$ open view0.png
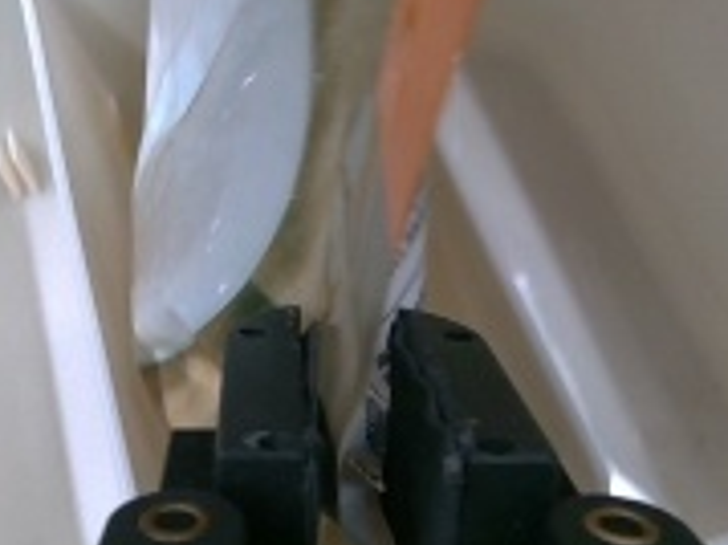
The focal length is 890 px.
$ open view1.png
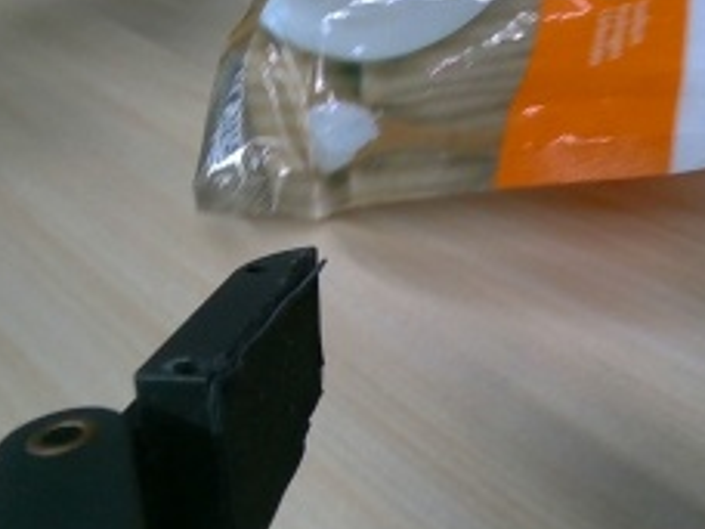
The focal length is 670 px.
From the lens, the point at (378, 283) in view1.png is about 6.7 inches away.
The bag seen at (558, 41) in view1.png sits 6.0 inches from the camera.
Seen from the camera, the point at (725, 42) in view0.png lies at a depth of 6.5 inches.
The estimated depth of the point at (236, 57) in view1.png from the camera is 8.1 inches.
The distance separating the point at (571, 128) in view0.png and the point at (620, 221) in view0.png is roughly 1.0 inches.
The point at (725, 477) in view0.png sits 7.0 inches from the camera.
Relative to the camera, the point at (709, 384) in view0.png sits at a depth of 7.2 inches.
